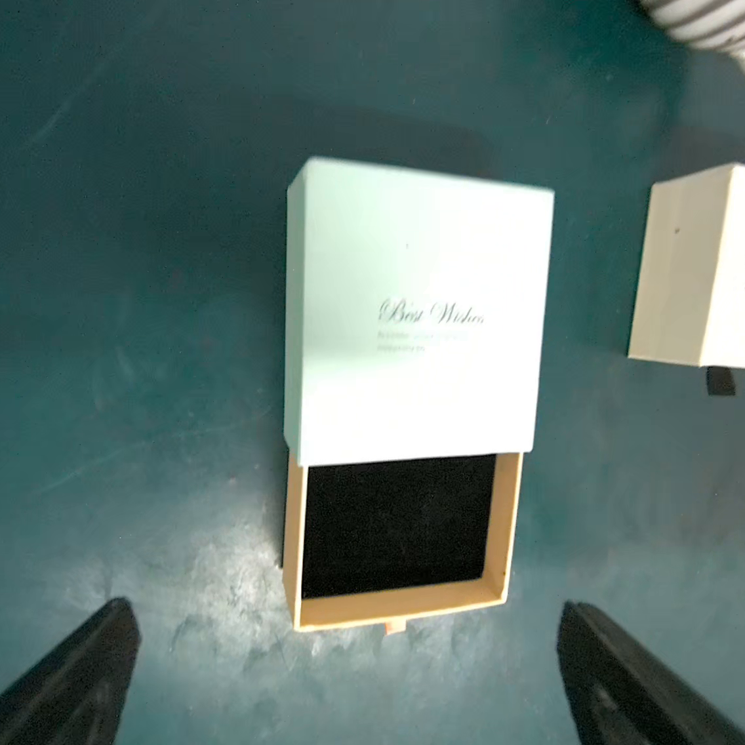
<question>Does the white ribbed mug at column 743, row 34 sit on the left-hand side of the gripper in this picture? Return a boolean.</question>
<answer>false</answer>
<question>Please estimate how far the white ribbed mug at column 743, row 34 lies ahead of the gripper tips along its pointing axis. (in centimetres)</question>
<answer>Roughly 14.9 cm ahead of the tips.</answer>
